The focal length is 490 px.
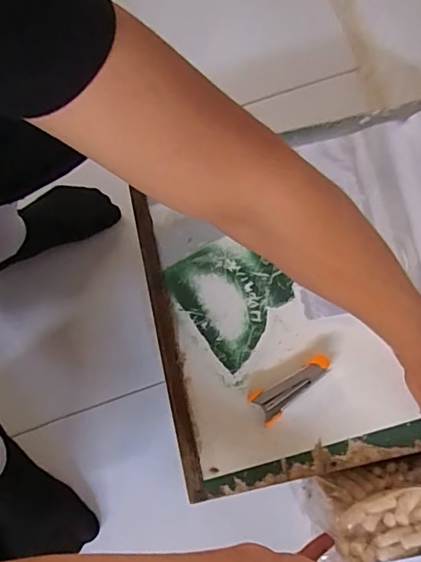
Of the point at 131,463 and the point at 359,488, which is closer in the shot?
the point at 359,488

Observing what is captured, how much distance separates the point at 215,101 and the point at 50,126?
9.1 centimetres

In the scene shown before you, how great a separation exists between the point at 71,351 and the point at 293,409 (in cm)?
34.0

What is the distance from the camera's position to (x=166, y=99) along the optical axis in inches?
9.86

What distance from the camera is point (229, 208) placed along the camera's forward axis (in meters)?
0.286

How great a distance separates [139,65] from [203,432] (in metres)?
0.367

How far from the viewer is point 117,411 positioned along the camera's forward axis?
0.661 metres

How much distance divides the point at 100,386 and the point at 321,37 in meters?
0.721

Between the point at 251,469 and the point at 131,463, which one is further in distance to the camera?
the point at 131,463

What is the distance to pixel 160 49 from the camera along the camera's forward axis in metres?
0.260

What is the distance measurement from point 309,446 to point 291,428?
25 mm

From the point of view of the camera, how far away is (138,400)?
2.184 feet

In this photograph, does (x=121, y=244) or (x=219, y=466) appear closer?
(x=219, y=466)

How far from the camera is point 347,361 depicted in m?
0.512

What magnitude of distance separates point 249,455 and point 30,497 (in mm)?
301

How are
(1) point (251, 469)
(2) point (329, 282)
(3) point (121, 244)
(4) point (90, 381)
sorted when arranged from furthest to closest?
(3) point (121, 244), (4) point (90, 381), (1) point (251, 469), (2) point (329, 282)

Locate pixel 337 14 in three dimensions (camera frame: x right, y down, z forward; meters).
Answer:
(0.232, -0.483, 0.918)

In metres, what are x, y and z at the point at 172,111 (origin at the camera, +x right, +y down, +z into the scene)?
(-0.019, -0.085, 0.253)

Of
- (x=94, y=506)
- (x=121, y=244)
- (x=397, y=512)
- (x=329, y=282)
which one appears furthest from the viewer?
(x=121, y=244)

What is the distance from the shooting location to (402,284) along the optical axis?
375 millimetres

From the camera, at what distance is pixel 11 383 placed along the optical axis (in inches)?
26.08

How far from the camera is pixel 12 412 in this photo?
64.7cm

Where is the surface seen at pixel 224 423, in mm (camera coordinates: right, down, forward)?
(15, 148, 498)
